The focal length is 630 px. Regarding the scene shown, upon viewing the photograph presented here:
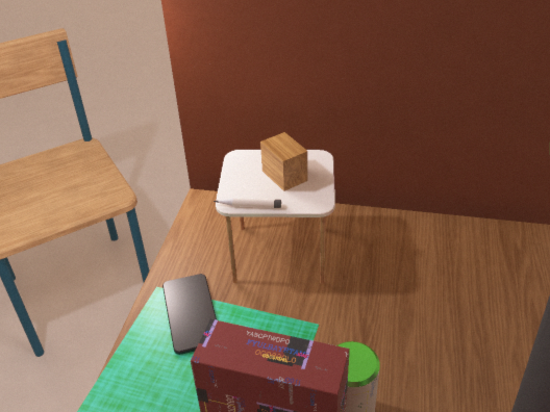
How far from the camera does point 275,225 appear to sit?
114.7 cm

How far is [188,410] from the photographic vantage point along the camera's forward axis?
869 mm

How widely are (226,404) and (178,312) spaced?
290 millimetres

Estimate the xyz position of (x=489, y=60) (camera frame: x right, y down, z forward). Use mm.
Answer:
(338, -230, 972)

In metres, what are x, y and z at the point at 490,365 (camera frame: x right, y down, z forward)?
(0.310, 0.231, 0.901)

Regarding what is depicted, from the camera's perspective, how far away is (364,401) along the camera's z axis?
0.77 meters

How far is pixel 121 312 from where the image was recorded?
2158mm

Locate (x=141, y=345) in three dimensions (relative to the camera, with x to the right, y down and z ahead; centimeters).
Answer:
(-19.9, 20.8, 95.4)

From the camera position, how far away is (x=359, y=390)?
75.6cm

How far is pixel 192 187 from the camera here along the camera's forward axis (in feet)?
4.18

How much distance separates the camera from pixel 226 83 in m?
1.10

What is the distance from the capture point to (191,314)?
3.231ft

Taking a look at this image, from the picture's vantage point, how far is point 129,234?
245.2 centimetres
